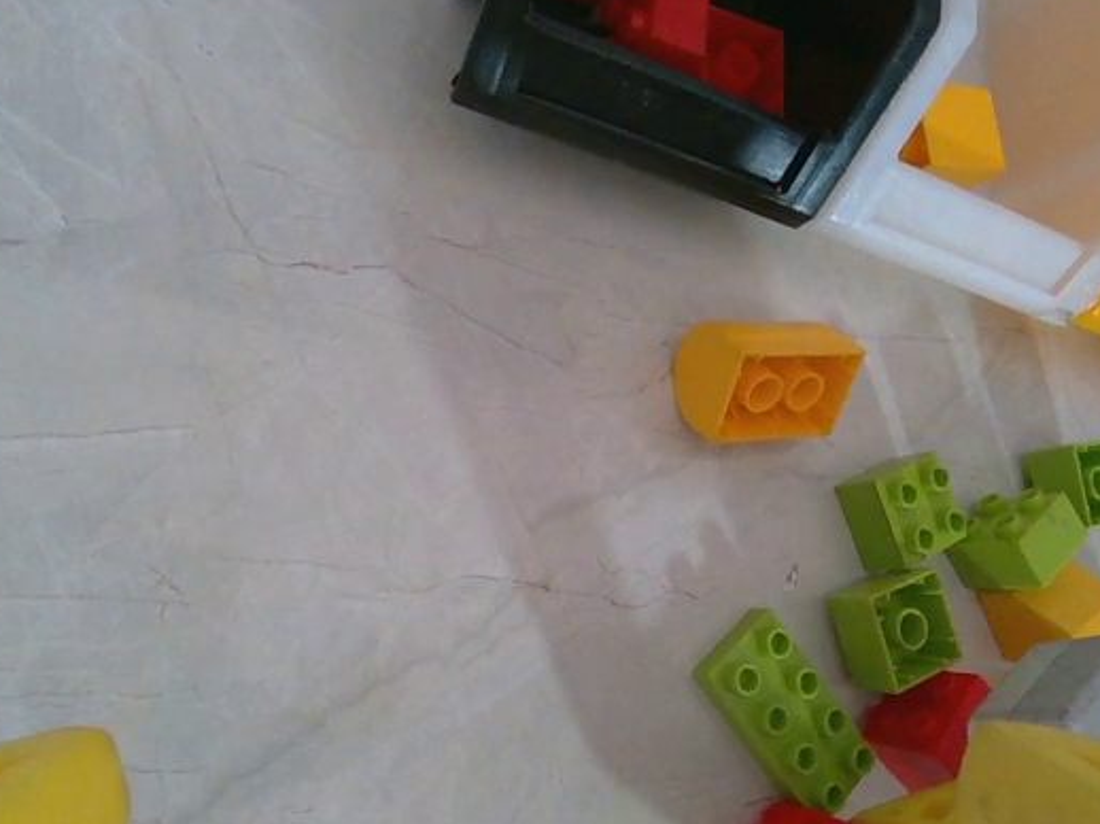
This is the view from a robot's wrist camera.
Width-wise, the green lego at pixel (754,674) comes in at 0.03 m.
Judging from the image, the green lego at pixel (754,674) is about 0.06 m long.
